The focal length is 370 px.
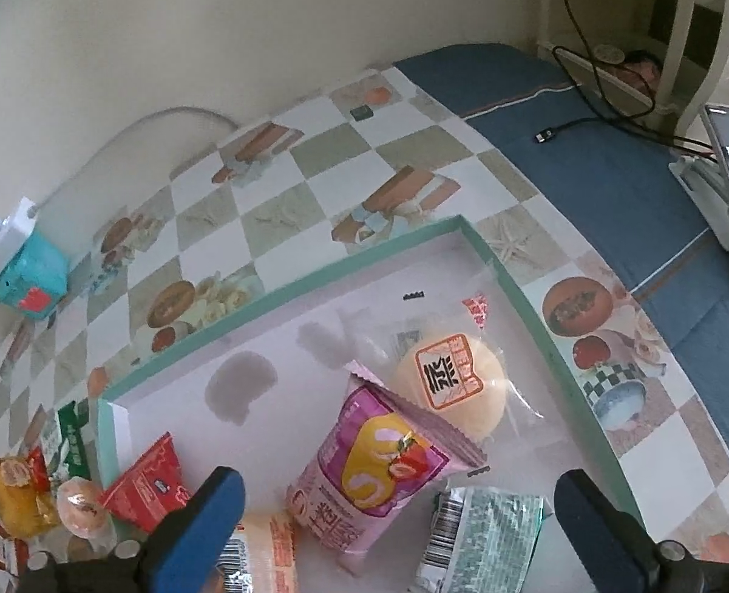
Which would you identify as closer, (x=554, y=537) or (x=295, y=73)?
(x=554, y=537)

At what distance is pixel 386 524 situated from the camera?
13.9 centimetres

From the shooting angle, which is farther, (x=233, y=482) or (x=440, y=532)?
(x=440, y=532)

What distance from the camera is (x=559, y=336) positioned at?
20.5cm

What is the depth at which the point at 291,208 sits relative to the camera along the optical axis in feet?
1.002

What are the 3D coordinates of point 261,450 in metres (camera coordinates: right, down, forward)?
(-0.064, 0.091, 0.207)

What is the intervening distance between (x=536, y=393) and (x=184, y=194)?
1.237 ft

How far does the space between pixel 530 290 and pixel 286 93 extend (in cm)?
36.4

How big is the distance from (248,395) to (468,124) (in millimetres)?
297

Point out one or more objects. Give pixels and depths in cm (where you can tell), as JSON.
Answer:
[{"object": "red packet", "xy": [147, 485], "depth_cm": 17.4}, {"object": "black cable", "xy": [590, 121]}, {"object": "stand", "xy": [706, 193]}, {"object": "pink packet", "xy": [372, 473], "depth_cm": 13.2}, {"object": "silver-green packet", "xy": [481, 546], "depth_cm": 13.3}, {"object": "shallow teal-rimmed tray", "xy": [518, 291], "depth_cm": 19.4}]

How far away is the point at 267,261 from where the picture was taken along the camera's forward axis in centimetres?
28.1

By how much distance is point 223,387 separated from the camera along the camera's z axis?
0.768 feet

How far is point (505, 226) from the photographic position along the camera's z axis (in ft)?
0.829

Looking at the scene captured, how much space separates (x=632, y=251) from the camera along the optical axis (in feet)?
0.728

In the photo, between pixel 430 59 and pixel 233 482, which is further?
pixel 430 59

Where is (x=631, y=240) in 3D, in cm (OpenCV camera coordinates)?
(19.6, -5.1, 22.6)

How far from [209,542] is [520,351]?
18.2 cm

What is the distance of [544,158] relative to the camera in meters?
0.281
